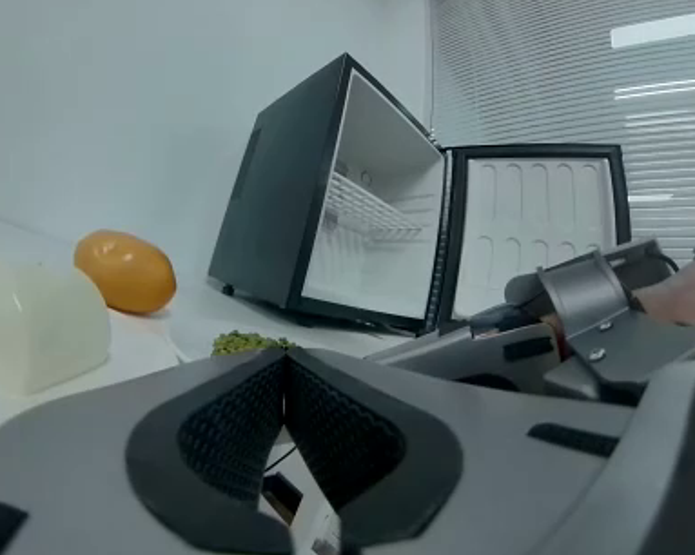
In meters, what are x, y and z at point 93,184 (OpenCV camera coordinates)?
(-0.543, -0.179, 0.406)

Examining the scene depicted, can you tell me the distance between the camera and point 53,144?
320mm

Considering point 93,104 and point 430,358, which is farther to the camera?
point 93,104

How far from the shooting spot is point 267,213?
0.464 m

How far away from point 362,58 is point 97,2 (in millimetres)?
1015

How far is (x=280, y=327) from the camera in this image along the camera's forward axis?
1.253 feet

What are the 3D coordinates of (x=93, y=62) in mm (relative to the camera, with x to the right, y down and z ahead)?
(-571, -477, 325)

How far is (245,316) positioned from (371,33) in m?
1.378

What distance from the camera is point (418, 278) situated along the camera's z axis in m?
0.687

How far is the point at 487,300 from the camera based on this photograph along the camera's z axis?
601 mm

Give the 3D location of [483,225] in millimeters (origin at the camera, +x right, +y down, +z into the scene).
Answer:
(318, -108, 624)

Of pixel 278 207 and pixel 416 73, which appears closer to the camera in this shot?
pixel 278 207

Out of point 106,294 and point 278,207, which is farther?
point 278,207

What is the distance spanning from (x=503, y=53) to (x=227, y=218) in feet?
3.557

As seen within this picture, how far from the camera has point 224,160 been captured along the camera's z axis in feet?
2.007

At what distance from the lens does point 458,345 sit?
0.134m

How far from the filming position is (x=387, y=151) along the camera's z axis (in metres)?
0.678

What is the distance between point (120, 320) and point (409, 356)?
193 millimetres

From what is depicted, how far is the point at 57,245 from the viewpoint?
1.027 ft

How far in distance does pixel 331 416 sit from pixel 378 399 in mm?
20

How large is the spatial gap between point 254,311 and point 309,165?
259 mm

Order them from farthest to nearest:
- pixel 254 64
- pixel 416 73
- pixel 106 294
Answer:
pixel 416 73 → pixel 254 64 → pixel 106 294

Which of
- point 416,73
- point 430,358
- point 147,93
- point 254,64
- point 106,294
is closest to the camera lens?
point 430,358
